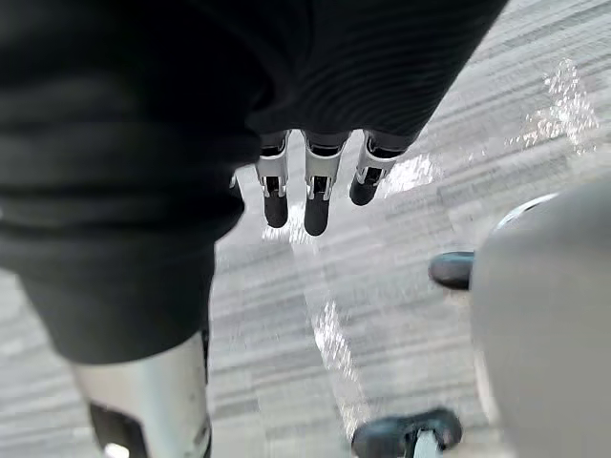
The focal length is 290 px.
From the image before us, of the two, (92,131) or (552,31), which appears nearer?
(92,131)

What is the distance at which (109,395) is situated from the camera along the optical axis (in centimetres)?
5.4

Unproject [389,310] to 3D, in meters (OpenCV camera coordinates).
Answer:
(0.172, 0.131, 0.534)

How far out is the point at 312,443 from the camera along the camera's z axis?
0.553m

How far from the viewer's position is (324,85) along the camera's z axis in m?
0.067

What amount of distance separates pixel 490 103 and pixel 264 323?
0.611 m

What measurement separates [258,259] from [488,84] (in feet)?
1.849

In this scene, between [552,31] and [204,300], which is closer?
[204,300]

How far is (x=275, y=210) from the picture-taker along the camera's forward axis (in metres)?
0.168

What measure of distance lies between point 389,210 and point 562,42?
0.431 meters

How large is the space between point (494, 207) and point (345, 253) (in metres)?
0.271

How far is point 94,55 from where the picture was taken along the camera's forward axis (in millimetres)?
36

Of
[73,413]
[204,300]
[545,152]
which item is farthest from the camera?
[73,413]

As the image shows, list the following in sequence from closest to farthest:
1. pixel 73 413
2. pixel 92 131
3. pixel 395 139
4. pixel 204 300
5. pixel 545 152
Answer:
pixel 92 131, pixel 204 300, pixel 395 139, pixel 545 152, pixel 73 413

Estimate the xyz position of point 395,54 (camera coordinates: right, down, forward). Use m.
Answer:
(0.021, -0.039, 0.061)

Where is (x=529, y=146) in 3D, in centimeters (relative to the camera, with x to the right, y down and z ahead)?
(40.6, -16.3, 50.2)

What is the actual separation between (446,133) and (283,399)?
2.002 feet

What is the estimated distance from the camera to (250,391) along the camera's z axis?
60.7 centimetres

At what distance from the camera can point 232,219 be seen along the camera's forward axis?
0.060m

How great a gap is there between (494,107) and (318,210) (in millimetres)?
547

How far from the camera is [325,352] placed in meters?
0.564

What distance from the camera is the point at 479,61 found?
0.547m

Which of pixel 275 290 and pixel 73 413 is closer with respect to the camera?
pixel 275 290
